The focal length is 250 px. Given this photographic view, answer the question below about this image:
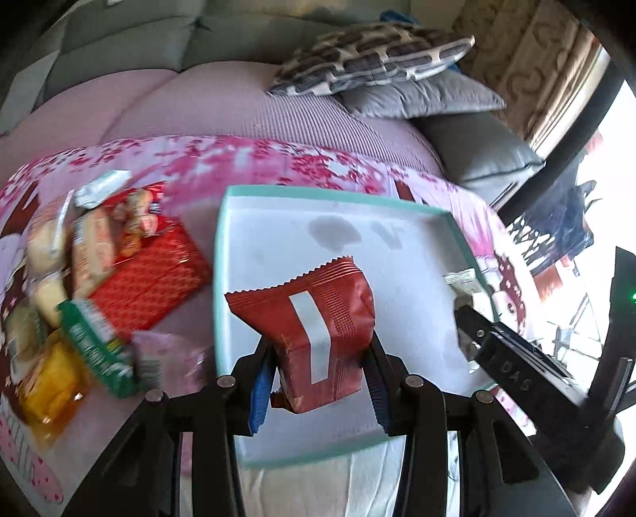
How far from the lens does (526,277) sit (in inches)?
13.74

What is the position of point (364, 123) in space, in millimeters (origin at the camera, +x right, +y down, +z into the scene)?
(94, -298, 411)

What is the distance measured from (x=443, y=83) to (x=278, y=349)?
0.617 meters

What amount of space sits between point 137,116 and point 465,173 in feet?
2.227

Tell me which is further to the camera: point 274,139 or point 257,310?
point 274,139

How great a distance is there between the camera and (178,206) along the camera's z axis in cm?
21.7

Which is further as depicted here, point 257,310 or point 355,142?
point 355,142

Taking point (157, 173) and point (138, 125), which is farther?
point (138, 125)

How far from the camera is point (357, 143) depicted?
37.8 cm

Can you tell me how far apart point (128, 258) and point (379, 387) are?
0.675 feet

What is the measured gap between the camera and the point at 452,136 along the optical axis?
441 millimetres

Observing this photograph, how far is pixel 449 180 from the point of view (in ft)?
1.490

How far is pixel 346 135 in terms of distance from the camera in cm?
37.8

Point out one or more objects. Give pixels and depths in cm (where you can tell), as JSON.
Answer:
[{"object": "teal-rimmed tray", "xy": [223, 278]}, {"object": "pink floral cloth", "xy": [238, 158], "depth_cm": 27.3}, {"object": "red checked pack", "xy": [155, 278], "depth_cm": 16.1}, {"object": "red packet", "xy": [318, 322], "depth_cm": 9.1}]

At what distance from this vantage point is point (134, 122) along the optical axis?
28.2 cm

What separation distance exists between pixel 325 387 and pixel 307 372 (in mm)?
17

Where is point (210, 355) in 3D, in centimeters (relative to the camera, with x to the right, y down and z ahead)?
(-7.1, 5.4, 14.5)

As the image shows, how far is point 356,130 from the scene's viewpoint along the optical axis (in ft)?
1.298
